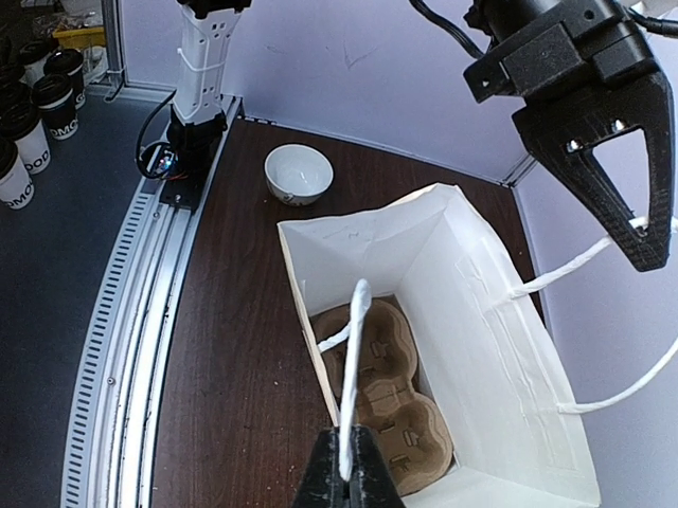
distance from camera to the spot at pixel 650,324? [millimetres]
457
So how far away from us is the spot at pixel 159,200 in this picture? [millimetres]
543
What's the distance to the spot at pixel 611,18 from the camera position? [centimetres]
6.7
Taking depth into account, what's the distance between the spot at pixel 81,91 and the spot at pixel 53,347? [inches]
20.9
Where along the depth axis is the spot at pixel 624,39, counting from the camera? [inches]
2.7
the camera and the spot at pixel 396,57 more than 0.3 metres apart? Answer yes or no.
yes
